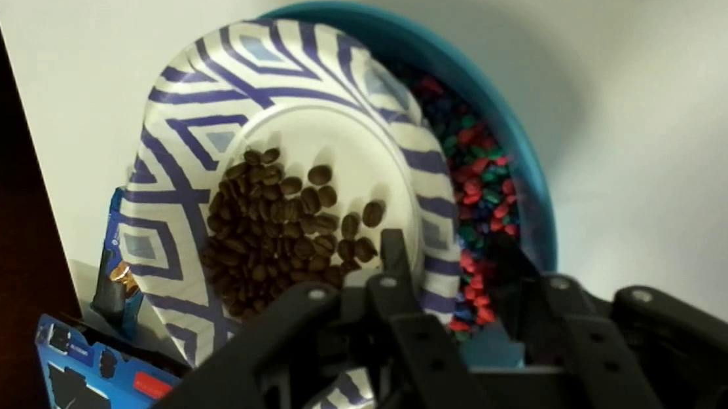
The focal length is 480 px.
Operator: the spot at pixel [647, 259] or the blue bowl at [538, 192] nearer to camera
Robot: The blue bowl at [538, 192].
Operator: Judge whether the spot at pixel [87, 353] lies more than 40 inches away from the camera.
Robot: No.
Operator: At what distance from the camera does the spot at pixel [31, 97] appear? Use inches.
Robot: 15.6 inches.
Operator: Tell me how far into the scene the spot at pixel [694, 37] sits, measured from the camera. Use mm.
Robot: 174 millimetres.
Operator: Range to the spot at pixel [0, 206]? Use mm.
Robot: 824 millimetres.
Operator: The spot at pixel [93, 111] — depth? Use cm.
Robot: 36.0 centimetres.
